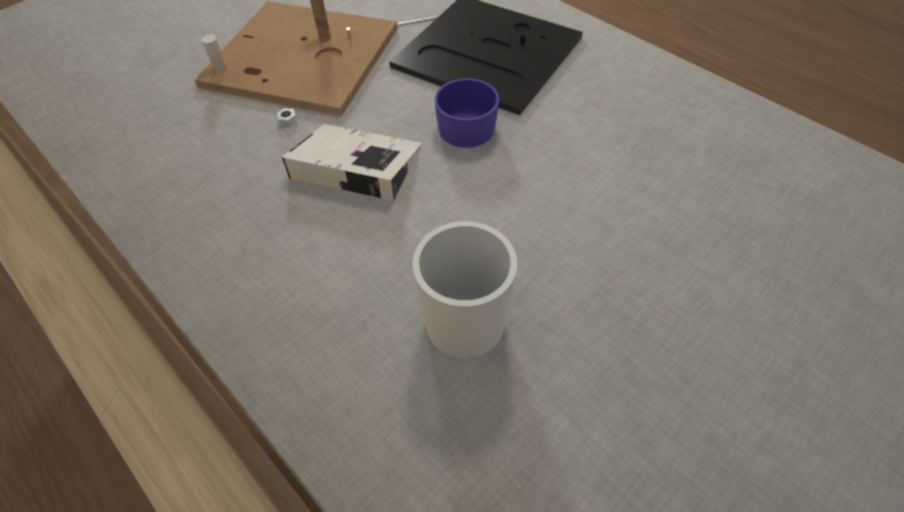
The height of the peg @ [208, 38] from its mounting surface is 1.6 in.
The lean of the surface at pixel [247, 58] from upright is 90°.
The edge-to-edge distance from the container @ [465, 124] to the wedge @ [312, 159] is 0.9 in.
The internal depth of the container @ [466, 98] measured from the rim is 1.4 in.
